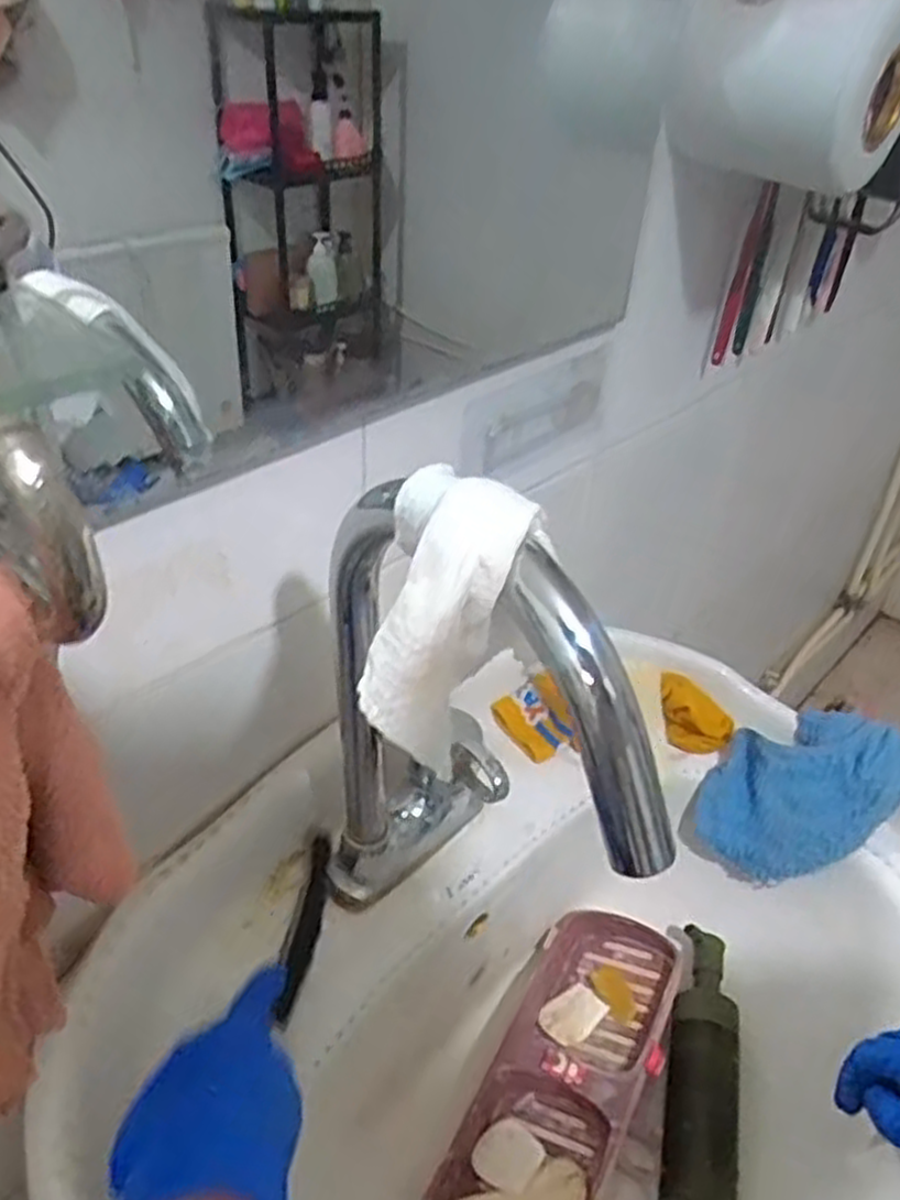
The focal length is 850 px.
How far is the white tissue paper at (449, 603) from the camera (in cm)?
29.7
